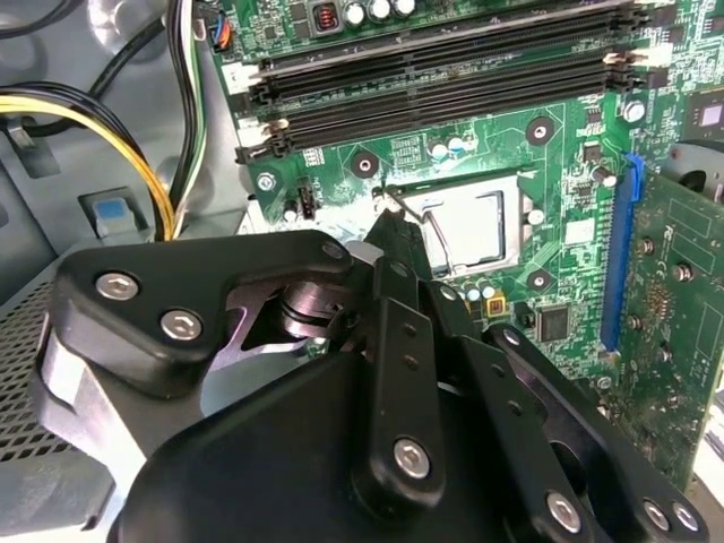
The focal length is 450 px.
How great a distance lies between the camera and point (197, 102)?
0.566ft

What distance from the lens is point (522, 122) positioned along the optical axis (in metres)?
0.19

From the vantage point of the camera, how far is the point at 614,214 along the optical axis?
0.674 feet

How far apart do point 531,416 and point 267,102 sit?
138 millimetres

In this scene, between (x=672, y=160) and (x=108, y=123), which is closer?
(x=108, y=123)

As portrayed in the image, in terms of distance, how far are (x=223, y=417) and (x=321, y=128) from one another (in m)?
0.14

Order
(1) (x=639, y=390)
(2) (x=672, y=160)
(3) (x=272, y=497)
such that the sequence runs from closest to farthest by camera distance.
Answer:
(3) (x=272, y=497) → (2) (x=672, y=160) → (1) (x=639, y=390)

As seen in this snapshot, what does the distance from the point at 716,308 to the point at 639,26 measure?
10.3cm

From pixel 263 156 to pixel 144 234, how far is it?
0.247ft

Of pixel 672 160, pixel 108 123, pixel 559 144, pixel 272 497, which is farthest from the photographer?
pixel 559 144

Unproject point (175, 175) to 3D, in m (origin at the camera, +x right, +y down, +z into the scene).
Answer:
(-0.075, -0.038, 0.181)

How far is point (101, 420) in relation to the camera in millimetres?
69

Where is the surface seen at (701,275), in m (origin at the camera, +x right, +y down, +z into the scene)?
(0.123, 0.002, 0.159)

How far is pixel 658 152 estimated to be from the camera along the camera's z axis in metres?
0.19

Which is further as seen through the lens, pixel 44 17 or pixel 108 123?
pixel 44 17

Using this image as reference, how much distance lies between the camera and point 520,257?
21.8cm

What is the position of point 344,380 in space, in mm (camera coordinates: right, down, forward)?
(-3, 20, 82)

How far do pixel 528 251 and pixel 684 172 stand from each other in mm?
71

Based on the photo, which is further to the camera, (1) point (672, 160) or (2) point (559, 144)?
(2) point (559, 144)

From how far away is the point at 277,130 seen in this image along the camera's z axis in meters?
0.17

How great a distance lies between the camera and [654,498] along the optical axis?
0.273ft

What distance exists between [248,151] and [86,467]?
0.396 feet

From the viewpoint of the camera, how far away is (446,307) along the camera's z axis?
0.12 meters
